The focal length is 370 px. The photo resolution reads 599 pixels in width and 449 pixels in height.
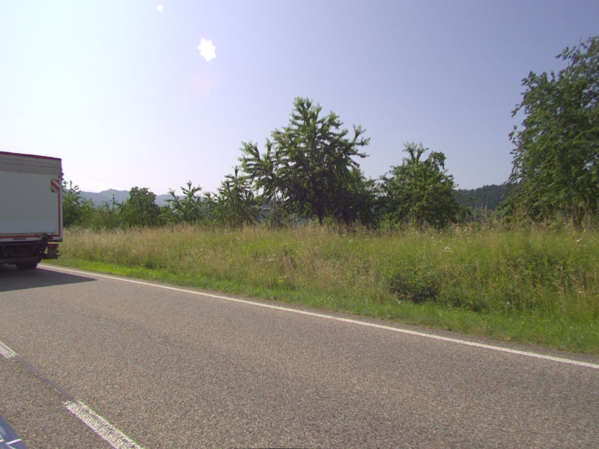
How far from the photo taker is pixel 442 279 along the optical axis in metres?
8.08

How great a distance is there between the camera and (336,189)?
64.6ft

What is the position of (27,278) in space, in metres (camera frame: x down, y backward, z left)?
(1.64, -11.23, 8.50)

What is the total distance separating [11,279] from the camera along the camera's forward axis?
11023 mm

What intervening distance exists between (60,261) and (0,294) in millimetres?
2831

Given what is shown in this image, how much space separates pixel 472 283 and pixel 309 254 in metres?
4.04

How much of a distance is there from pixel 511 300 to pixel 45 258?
12314 mm

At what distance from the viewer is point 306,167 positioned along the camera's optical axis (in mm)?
20049

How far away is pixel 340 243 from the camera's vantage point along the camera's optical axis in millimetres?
11490

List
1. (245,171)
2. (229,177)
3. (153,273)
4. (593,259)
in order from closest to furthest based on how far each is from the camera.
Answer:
(593,259)
(153,273)
(245,171)
(229,177)

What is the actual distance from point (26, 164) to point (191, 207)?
20.5 meters

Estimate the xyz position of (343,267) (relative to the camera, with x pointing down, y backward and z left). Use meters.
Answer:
(0.95, -8.51, -0.98)

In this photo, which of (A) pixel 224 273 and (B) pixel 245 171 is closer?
(A) pixel 224 273

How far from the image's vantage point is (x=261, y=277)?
9682 millimetres

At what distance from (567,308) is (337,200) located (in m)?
14.7

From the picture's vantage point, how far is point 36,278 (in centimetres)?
1110

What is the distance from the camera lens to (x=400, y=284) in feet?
26.6

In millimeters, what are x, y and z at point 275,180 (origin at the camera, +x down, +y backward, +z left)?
(-2262, -19876, 1290)

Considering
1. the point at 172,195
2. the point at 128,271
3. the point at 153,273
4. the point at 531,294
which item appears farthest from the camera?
the point at 172,195

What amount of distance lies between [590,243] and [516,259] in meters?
1.45

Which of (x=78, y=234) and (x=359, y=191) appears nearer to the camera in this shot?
(x=78, y=234)

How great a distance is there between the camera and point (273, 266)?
416 inches

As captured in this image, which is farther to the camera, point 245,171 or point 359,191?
point 359,191
